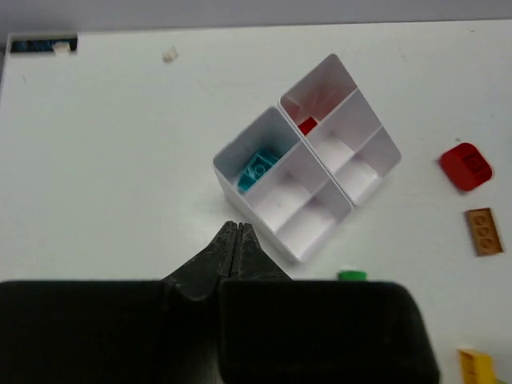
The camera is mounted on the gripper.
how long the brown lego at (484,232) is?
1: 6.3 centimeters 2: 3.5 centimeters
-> 1
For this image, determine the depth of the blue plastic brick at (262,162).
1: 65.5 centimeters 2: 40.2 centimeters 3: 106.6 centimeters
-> 2
